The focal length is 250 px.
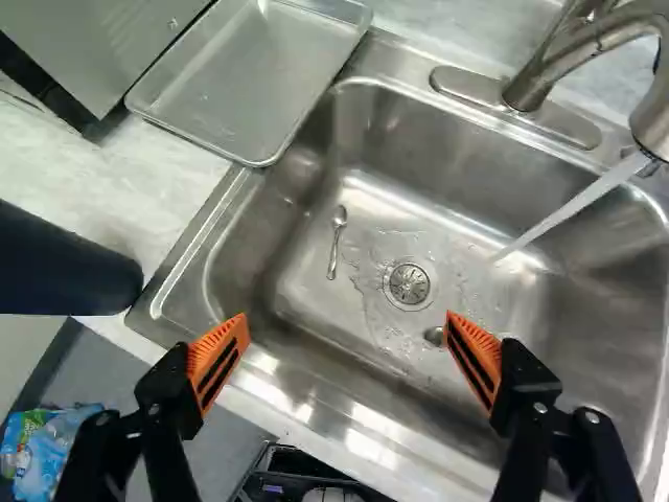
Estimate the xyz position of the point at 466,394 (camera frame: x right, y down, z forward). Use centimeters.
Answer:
(22.7, 24.4, 46.8)

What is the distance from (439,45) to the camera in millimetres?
389

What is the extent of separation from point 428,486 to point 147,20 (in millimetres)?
644

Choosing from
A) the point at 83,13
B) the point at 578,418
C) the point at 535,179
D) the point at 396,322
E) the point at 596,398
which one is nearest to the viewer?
the point at 578,418

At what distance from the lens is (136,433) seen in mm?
100

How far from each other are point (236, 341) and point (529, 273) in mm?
563

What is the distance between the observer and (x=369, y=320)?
0.508 metres

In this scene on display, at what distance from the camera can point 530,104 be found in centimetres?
33.5

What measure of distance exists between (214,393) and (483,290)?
51.9 cm

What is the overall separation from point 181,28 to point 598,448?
0.590 m

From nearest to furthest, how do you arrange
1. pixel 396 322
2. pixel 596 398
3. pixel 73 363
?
pixel 596 398 → pixel 396 322 → pixel 73 363

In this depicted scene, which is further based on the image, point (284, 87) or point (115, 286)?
point (284, 87)

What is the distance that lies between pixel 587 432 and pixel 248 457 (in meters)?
1.181

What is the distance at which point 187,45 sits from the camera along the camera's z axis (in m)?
0.363

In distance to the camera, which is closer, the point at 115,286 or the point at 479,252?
the point at 115,286

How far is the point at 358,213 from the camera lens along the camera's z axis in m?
0.545

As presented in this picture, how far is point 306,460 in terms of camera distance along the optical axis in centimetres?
94.0

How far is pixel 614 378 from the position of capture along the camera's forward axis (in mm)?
319

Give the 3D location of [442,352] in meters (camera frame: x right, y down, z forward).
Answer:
(0.191, 0.174, 0.492)

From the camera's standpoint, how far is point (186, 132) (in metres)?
0.330

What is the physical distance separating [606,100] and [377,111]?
34.3 cm

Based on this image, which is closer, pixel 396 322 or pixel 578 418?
pixel 578 418

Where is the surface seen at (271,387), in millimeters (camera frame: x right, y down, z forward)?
(-82, 136, 276)
